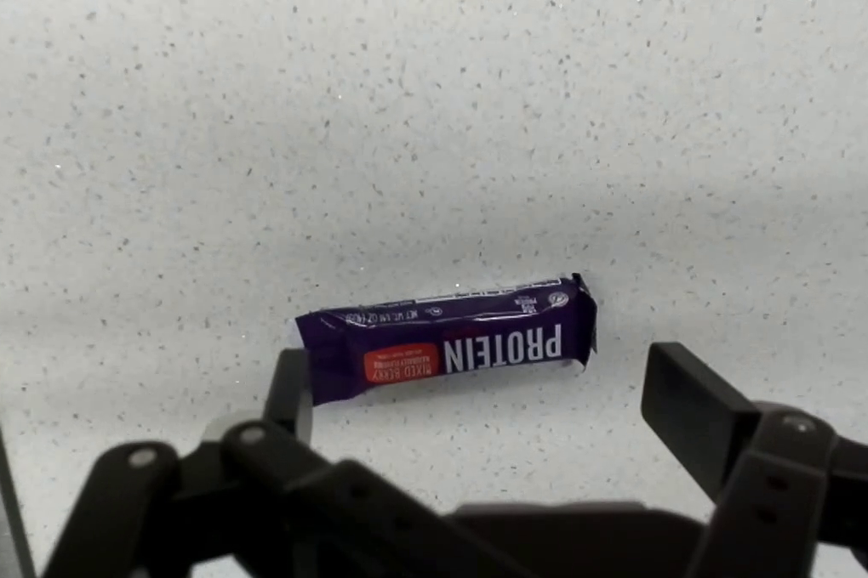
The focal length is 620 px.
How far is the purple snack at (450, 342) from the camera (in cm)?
29.8
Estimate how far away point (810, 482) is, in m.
0.090
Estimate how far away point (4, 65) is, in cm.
25.1
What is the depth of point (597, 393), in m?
0.329
